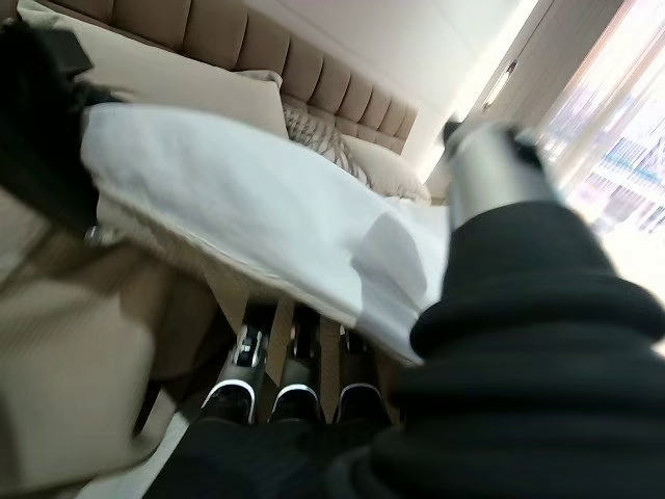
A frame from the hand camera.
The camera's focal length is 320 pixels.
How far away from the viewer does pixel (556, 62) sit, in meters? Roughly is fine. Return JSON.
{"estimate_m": 2.01}
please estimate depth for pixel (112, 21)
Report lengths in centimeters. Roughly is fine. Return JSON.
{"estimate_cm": 79}
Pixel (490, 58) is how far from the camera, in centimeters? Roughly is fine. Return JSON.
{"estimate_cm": 197}
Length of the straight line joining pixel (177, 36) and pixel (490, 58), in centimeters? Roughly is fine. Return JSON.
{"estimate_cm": 187}
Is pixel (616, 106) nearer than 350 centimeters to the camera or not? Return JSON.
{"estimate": true}
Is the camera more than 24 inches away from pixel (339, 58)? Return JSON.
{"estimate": true}
